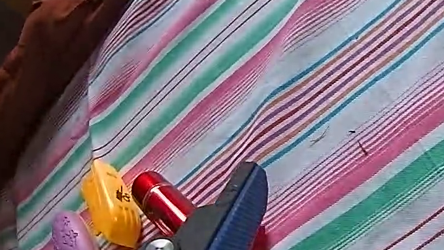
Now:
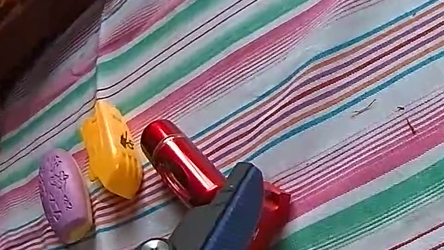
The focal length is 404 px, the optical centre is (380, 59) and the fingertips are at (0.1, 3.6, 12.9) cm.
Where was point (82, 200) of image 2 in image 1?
out of view
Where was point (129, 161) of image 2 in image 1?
[127, 213]
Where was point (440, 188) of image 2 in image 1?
[395, 205]
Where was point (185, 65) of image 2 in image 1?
[164, 117]
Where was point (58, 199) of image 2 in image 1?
out of view
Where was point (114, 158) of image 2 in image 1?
[111, 212]
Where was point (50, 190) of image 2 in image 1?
[63, 249]
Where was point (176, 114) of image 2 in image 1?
[162, 164]
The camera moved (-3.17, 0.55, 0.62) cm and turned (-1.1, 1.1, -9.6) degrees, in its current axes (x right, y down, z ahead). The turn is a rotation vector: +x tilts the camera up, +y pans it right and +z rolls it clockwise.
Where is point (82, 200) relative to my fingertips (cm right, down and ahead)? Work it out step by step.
Same point in image 1: out of view, so can't triangulate
Estimated depth ≈ 19.5 cm
Right of the camera ≈ -19.2 cm
Down from the camera ≈ 9.1 cm
From the fingertips = (right, down, depth) - fingertips = (-19.2, 9.1, 19.5) - (0.1, 3.6, 12.9) = (-19.3, 5.5, 6.6) cm
Between the fingers? no
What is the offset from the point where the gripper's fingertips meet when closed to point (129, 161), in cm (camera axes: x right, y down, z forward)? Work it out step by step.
Same point in image 1: (127, 213)
Lens distortion: too large to triangulate
Estimated depth ≈ 19.9 cm
Right of the camera ≈ -14.8 cm
Down from the camera ≈ 6.0 cm
From the fingertips = (right, down, depth) - fingertips = (-14.8, 6.0, 19.9) - (0.1, 3.6, 12.9) = (-14.9, 2.4, 7.0) cm
Between the fingers? no
